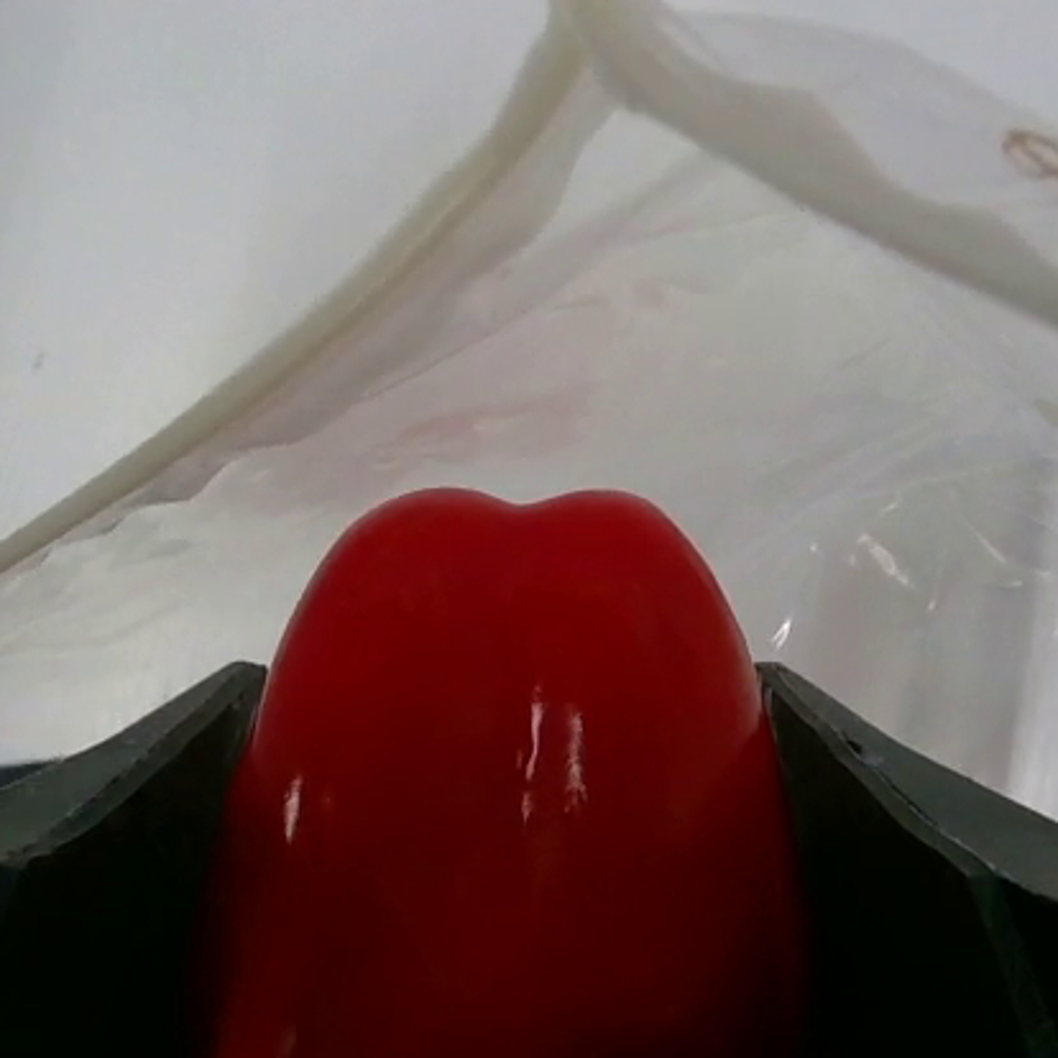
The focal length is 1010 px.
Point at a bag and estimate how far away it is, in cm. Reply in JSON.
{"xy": [995, 435], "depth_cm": 27.9}
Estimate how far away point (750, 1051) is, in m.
0.099
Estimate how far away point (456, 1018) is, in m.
0.091
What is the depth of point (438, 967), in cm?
9.3
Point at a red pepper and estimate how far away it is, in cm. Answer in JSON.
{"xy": [512, 916], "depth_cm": 9.3}
